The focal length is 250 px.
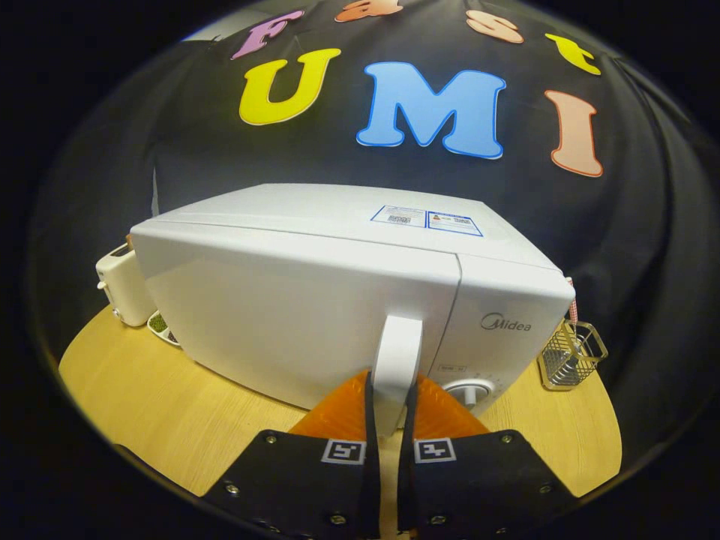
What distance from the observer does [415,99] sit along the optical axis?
0.43 m

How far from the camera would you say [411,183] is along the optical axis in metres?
0.54

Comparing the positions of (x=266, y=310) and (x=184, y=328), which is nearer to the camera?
(x=266, y=310)

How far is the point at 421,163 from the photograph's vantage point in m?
0.51

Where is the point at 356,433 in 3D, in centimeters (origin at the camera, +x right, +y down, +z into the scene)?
(-0.4, 7.4, 7.7)

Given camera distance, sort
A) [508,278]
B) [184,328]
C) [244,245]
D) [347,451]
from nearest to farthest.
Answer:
[347,451], [508,278], [244,245], [184,328]

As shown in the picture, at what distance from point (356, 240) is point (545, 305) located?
113 mm

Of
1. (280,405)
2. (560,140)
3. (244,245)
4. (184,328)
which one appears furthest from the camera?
(560,140)

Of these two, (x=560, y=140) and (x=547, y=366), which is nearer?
(x=547, y=366)

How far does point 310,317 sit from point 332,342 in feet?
0.08

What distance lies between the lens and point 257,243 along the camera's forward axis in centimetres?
13.1

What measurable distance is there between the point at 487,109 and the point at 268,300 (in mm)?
611

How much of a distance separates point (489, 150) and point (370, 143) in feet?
0.92

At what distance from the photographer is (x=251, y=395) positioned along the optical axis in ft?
0.85

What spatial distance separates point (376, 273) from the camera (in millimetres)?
117

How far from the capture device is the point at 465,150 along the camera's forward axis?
0.46 metres

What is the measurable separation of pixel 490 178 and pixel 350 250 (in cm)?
51.0

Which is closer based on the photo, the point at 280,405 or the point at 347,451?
the point at 347,451

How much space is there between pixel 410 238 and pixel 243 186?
0.68 metres

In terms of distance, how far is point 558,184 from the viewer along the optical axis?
405 millimetres

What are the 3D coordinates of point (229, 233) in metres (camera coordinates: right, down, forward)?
(-0.086, -0.028, 0.143)

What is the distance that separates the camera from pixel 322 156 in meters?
0.56

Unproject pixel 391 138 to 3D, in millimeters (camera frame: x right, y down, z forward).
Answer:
(64, -356, 498)
